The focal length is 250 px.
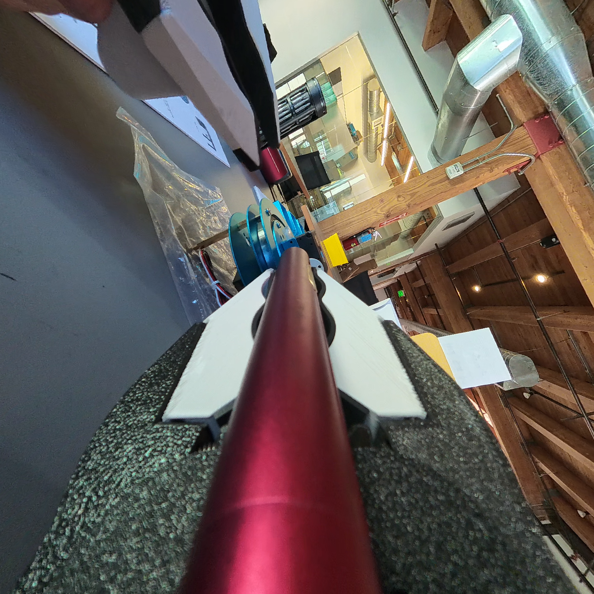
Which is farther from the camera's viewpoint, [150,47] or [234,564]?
[150,47]

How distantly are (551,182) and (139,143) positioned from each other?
3323mm

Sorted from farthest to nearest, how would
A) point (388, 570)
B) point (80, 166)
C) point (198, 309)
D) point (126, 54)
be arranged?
point (198, 309) → point (80, 166) → point (126, 54) → point (388, 570)

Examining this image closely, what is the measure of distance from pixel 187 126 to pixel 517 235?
181.48 inches

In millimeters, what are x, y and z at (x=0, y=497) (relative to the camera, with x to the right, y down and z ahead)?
(-90, 61, 76)

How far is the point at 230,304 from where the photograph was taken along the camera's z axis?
0.103 meters

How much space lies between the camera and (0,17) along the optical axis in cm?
13.3

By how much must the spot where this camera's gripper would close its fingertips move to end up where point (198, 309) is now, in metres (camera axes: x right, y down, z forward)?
(-0.076, 0.025, 0.043)

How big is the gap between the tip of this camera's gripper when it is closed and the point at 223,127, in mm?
80

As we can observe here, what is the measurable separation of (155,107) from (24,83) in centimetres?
14.0

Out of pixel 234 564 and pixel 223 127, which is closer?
pixel 234 564

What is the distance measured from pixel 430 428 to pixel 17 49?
26.0 cm

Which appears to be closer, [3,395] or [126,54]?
[3,395]

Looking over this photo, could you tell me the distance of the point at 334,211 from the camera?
4.399m

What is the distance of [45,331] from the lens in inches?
3.99

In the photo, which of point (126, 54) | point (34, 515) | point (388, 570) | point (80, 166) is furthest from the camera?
point (80, 166)

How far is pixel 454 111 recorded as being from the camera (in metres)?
2.636

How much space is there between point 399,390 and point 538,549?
0.034 meters

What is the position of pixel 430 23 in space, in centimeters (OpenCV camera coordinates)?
(189.4, -388.3, 354.4)

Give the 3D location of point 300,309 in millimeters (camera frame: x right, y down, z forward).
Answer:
(1, 4, 82)

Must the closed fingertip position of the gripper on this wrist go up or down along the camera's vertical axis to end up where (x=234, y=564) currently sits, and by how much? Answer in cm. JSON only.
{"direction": "down", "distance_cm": 5.6}

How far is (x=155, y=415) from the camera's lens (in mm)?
63

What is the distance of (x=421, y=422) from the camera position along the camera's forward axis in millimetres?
62

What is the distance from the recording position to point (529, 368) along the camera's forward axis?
12.022 ft

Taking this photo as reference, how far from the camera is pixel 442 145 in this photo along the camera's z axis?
3286 millimetres

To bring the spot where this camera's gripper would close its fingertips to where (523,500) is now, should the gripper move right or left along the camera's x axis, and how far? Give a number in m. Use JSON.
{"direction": "right", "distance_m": 0.045}

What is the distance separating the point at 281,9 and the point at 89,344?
705.1cm
